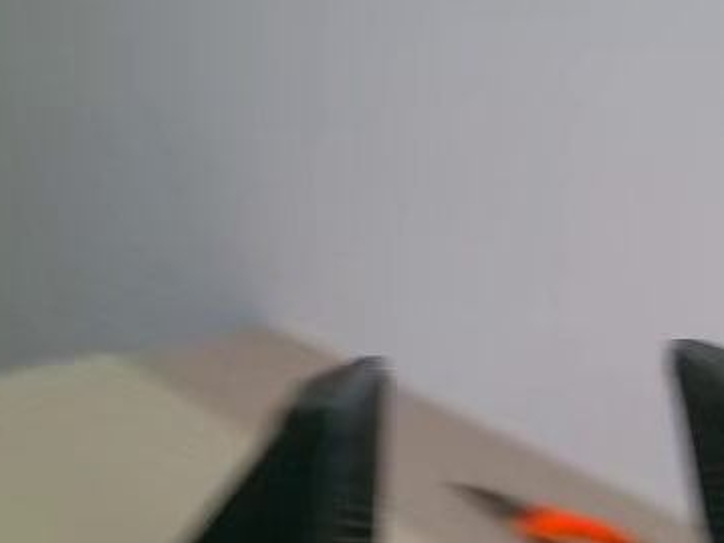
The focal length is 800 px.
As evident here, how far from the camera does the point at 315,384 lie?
0.088m

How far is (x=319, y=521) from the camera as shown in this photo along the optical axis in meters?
0.067

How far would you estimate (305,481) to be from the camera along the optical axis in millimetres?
70

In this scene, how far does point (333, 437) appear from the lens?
0.241 feet

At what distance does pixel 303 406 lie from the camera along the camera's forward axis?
7.9 centimetres
